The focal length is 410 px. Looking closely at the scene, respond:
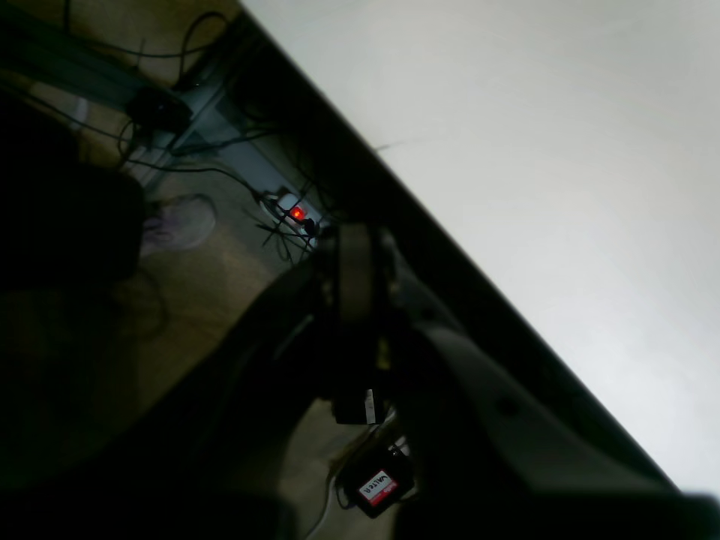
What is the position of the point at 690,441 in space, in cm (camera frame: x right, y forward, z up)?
(11.7, 14.5, -6.1)

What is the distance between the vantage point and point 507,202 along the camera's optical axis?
0.135 meters

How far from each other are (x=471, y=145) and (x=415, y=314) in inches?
2.86

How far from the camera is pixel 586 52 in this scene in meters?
0.129

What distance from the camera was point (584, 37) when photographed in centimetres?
12.8

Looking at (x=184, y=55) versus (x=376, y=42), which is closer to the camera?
(x=376, y=42)

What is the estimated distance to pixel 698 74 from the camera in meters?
0.128

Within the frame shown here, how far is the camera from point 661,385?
142 millimetres

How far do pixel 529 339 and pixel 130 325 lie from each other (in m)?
0.915

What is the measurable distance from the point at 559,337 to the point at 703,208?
6.1cm

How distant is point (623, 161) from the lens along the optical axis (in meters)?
0.132

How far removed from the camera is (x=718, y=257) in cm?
13.6

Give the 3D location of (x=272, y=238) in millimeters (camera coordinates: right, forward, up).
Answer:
(-181, 838, 65)

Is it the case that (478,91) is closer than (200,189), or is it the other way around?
(478,91)

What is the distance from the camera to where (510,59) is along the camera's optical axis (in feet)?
0.425

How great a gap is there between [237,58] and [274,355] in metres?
0.796

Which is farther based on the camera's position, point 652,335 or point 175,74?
point 175,74

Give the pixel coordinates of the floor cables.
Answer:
(194, 151)
